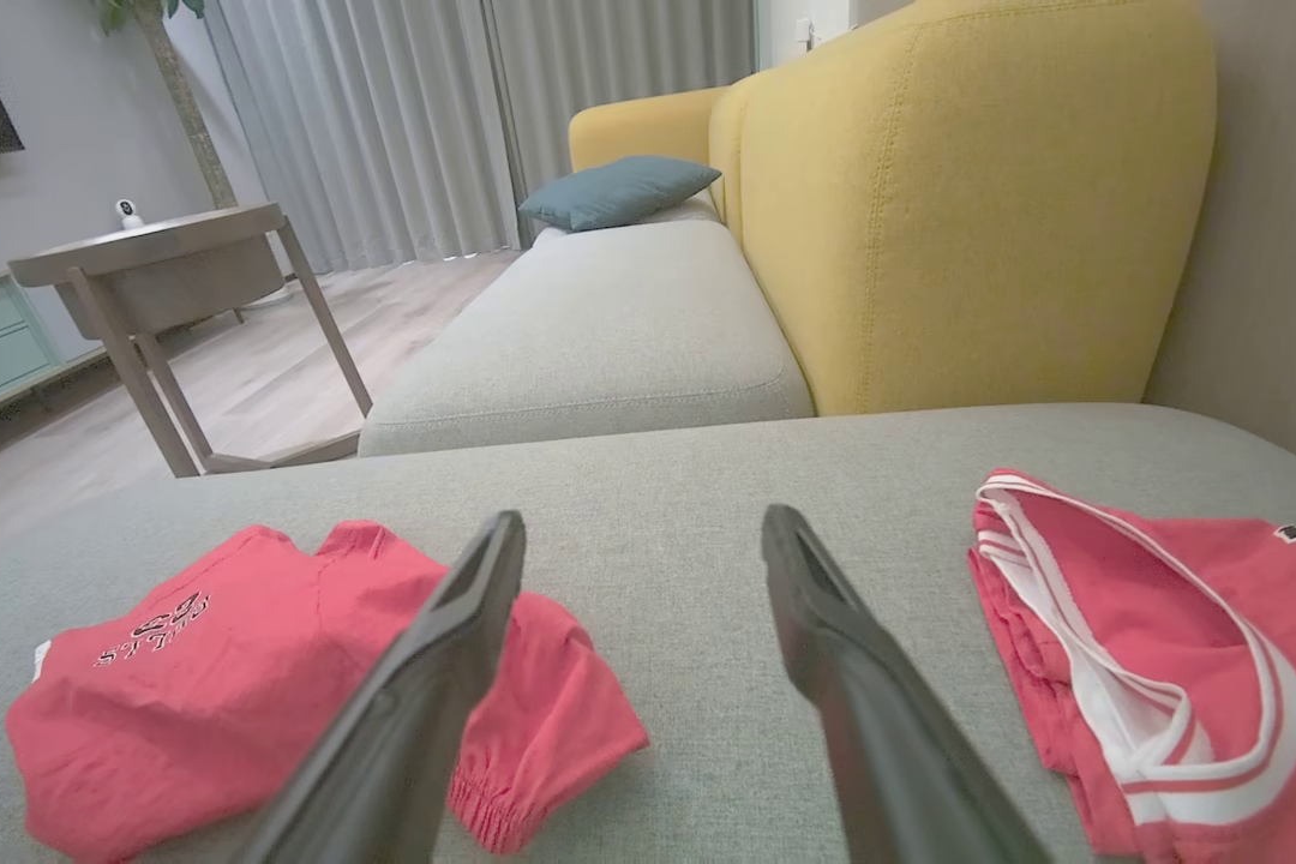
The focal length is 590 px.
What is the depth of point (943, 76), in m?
0.463
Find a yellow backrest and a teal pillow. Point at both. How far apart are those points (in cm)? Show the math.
Yellow backrest: at (963, 160), depth ≈ 48.0 cm
Teal pillow: at (631, 187), depth ≈ 165.7 cm
Gap in the image plane ≈ 62.6 cm
Depth gap = 165.7 - 48.0 = 117.7 cm
Distance = sqrt(gap in the image plane^2 + depth gap^2) = sqrt(62.6^2 + 117.7^2) = 133.3 cm
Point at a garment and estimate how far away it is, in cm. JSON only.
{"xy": [1197, 634], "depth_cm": 23.3}
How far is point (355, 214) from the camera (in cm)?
365.6
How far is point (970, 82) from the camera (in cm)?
45.8
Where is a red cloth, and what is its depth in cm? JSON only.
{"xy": [173, 712], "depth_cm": 23.6}
